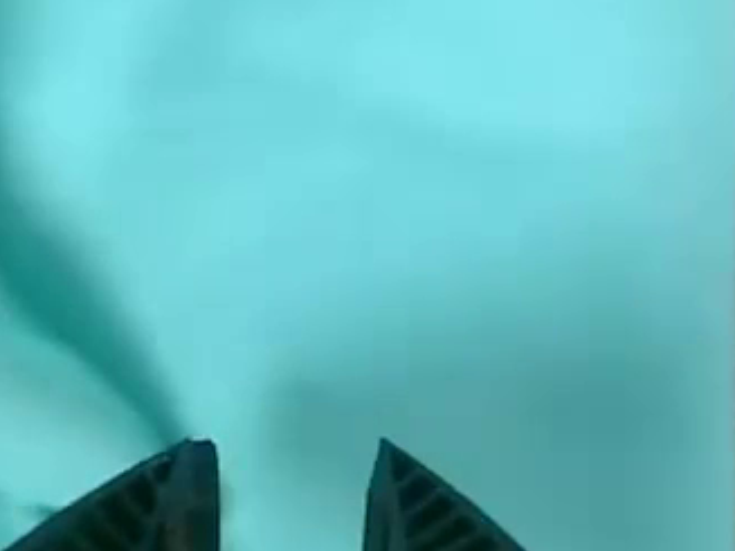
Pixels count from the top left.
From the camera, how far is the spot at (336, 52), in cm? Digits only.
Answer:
13.6
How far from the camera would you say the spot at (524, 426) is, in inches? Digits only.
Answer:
6.1
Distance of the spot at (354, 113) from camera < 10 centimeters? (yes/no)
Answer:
No.
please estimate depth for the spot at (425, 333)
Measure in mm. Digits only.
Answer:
149
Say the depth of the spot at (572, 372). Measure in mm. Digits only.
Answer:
153
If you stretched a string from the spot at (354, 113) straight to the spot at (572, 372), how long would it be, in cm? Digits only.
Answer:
5.0
